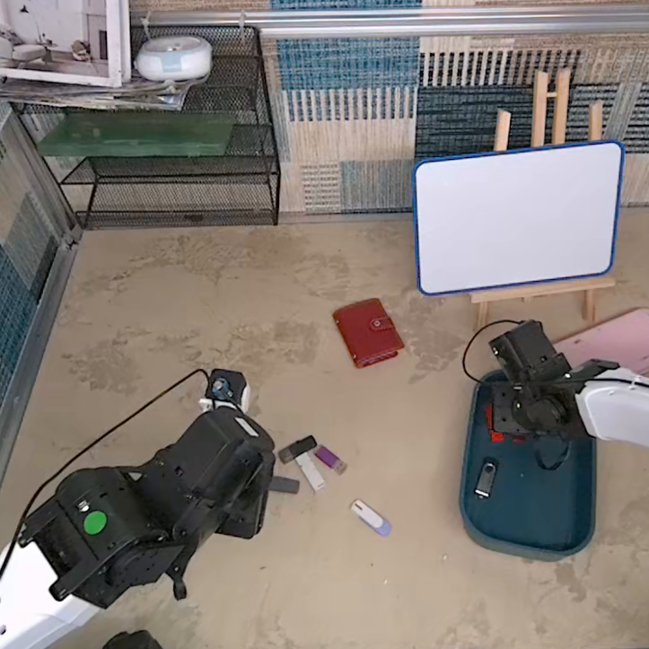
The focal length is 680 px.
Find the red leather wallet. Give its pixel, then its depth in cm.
(372, 339), 105.8 cm
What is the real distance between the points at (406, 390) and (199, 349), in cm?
32.7
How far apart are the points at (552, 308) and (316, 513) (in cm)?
47.7
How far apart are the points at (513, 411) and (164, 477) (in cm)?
48.9
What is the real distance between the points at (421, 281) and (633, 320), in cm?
34.2
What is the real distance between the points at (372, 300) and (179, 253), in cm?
35.0
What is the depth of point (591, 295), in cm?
105.9
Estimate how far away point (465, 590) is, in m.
0.84
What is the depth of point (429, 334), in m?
1.07
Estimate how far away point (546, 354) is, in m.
0.77
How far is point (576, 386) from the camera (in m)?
0.69
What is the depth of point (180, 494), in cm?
50.5
